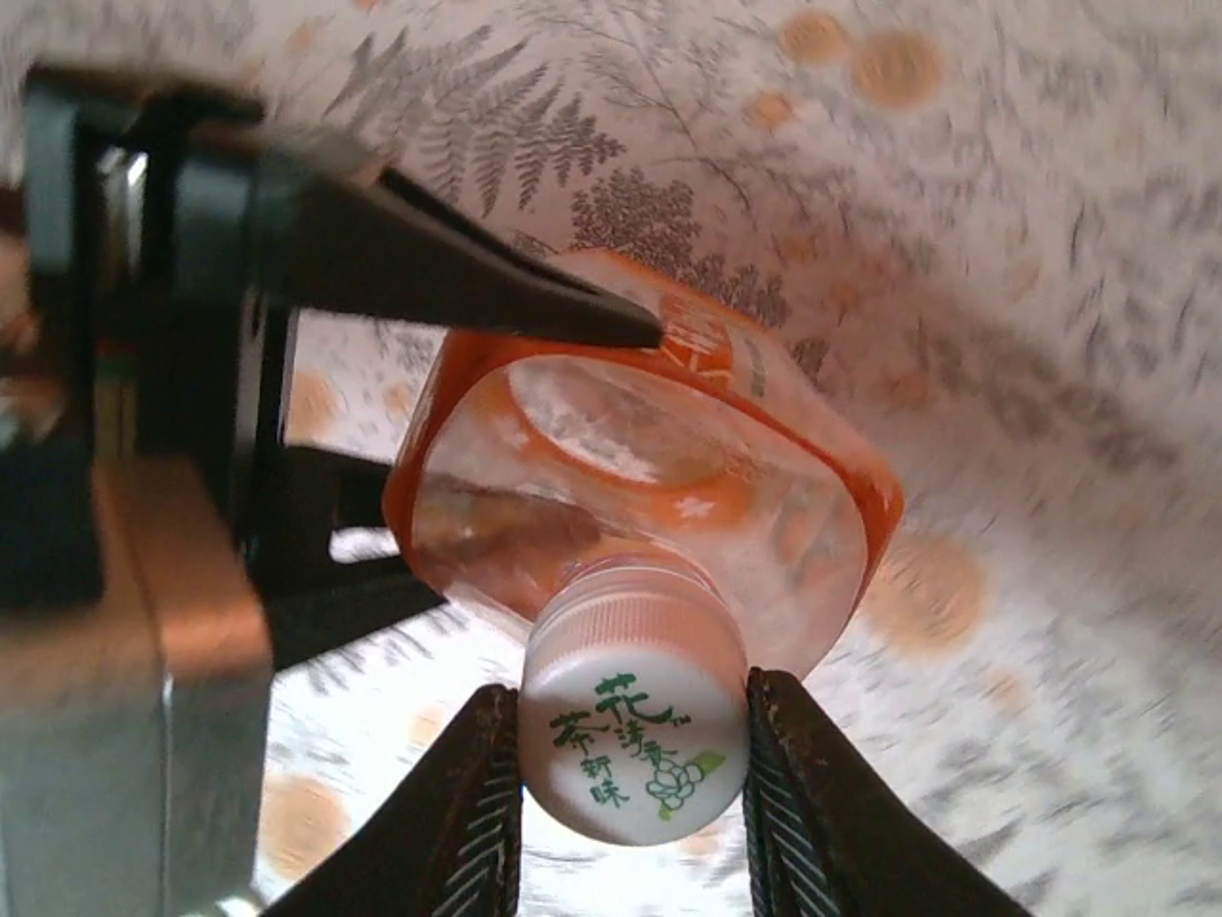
quick one: in the image, would the white cap seen at (634, 746) go down or up to get to the bottle? Up
With an aperture of 5.8 cm, is the gripper too narrow for the white cap seen at (634, 746)? No
camera-relative depth of the bottle versus the white cap seen at (634, 746): farther or closer? Farther
